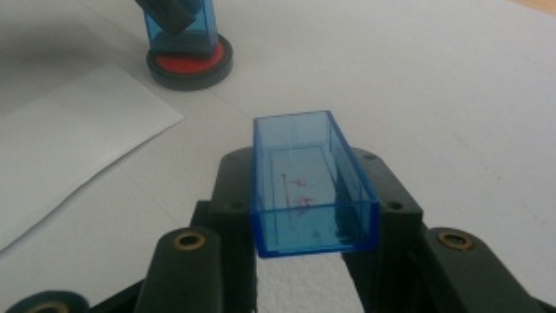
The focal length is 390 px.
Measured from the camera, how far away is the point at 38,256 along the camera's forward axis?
207mm

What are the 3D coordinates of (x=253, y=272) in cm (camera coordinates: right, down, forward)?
(-0.5, 2.4, 8.1)

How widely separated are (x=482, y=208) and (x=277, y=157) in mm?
175

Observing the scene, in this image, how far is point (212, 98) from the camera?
293 mm

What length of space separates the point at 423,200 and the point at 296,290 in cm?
9.6

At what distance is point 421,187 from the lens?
24.3 centimetres

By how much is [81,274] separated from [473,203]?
0.227 metres

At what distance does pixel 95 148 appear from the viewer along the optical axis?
0.846ft

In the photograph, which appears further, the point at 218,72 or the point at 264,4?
the point at 264,4

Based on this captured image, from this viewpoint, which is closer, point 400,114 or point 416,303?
point 416,303

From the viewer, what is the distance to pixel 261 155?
10.8 cm

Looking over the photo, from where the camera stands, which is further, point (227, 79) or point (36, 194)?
point (227, 79)

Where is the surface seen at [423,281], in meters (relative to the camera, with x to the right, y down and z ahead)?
(0.026, 0.023, 0.070)

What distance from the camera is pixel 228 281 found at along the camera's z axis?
7.9 cm

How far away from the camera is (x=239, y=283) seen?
8.0cm

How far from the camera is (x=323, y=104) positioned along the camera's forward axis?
0.291 metres

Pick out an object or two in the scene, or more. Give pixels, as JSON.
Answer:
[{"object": "clear blue cap", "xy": [312, 180]}]
